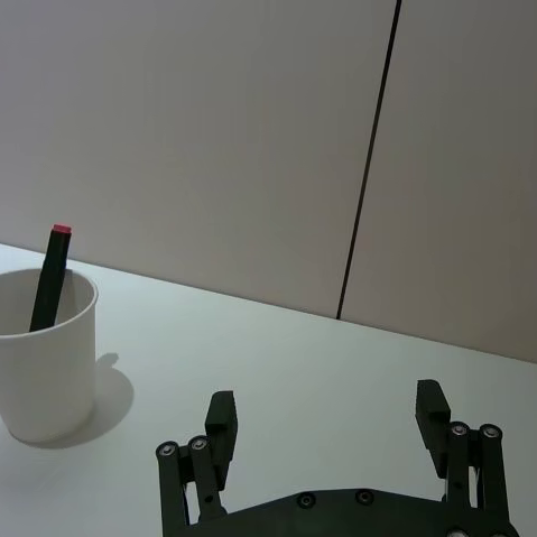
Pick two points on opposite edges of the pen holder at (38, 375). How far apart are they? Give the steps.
True size ~ 13.2 cm
Opposite edges: (28, 269), (28, 441)
Size in pixels = 441 - 269 = 172 px
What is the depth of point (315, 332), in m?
0.510
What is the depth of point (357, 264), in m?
0.496
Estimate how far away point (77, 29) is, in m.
0.430
